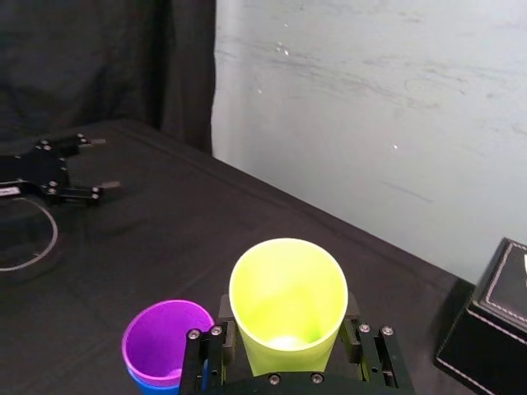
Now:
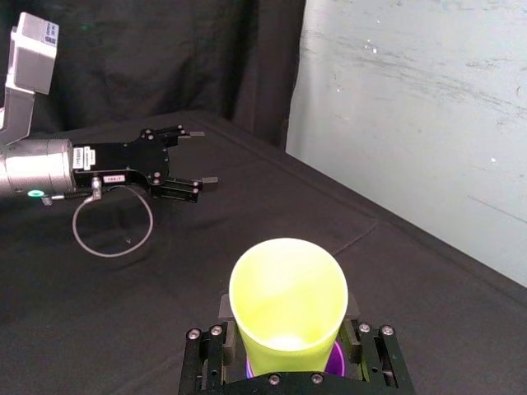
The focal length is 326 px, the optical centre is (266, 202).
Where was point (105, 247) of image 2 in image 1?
[10, 262]
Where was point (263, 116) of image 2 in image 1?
[189, 121]
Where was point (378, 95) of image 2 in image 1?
[294, 94]
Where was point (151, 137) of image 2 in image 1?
[48, 148]
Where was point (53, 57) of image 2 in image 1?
out of view
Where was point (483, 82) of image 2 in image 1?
[378, 77]
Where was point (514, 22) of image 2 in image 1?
[394, 24]
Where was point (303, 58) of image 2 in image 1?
[224, 62]
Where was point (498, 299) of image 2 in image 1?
[391, 267]
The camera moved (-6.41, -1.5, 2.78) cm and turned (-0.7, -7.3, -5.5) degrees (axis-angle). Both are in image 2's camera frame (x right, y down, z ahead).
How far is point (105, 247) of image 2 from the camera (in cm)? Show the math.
Match in image 1: (10, 262)
Lens distortion: small
Corrected for the turn = (10, 262) rotated by (0.7, 7.3, 5.5) degrees = (68, 232)
Parallax in x = 68 − 105 = -37 px
Pixels from centre = 68 − 266 = -198 px
Depth = (focal length × move right − pixels from centre × move ahead) ÷ parallax = (326 × (-6.41) − (-198) × 2.78) ÷ (-37) = (-2089.66 − (-550.44)) ÷ (-37) = -1539.22 ÷ (-37) = 41.6 cm
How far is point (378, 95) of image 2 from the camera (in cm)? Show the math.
Match in image 1: (294, 94)
Lens distortion: small
Corrected for the turn = (294, 94) rotated by (0.7, 7.3, 5.5) degrees = (347, 92)
Parallax in x = 347 − 378 = -31 px
Pixels from centre = 347 − 266 = 81 px
Depth = (focal length × move right − pixels from centre × move ahead) ÷ parallax = (326 × (-6.41) − 81 × 2.78) ÷ (-31) = (-2089.66 − 225.18) ÷ (-31) = -2314.84 ÷ (-31) = 74.7 cm
